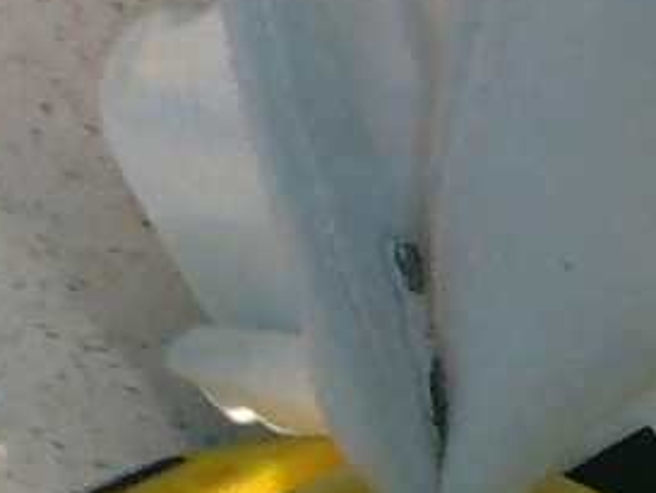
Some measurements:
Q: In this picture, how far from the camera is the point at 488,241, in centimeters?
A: About 8.6 centimeters from the camera.
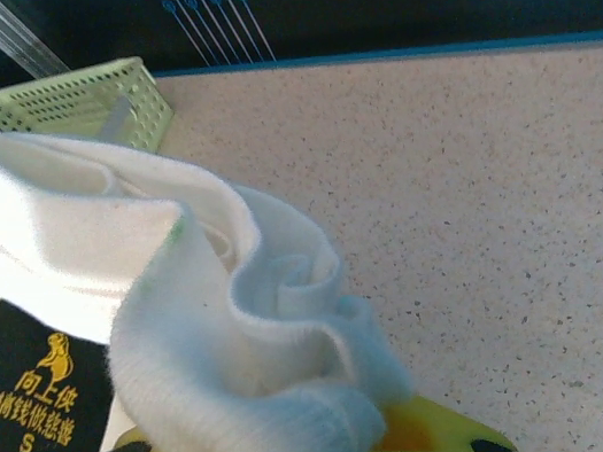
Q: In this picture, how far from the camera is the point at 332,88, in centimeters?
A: About 48.3 centimeters from the camera.
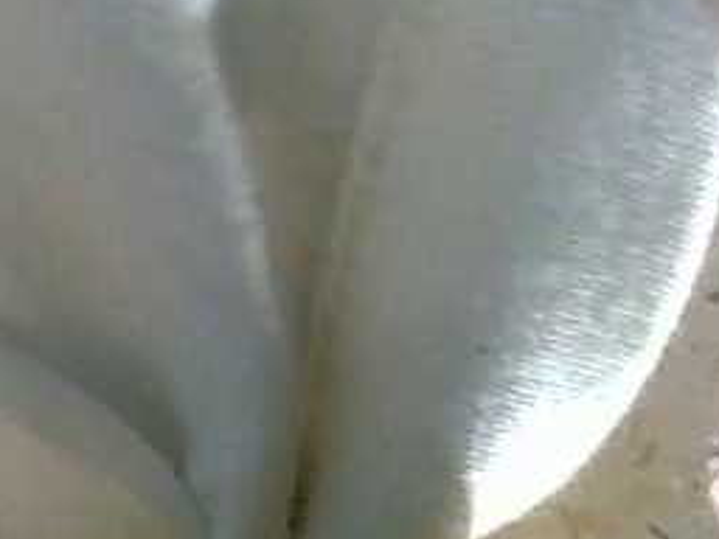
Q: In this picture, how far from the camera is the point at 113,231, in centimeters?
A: About 8.1 centimeters from the camera.
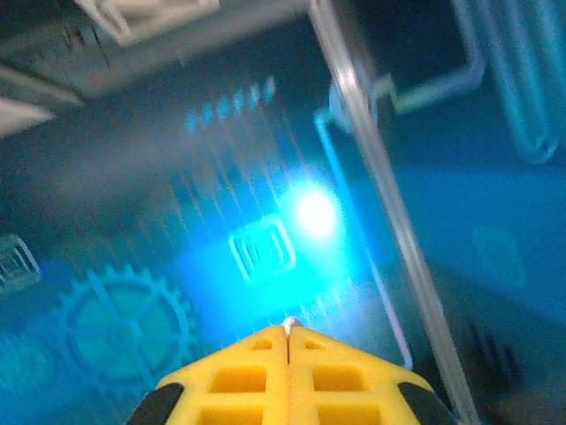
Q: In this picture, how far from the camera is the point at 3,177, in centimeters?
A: About 62.5 centimeters from the camera.
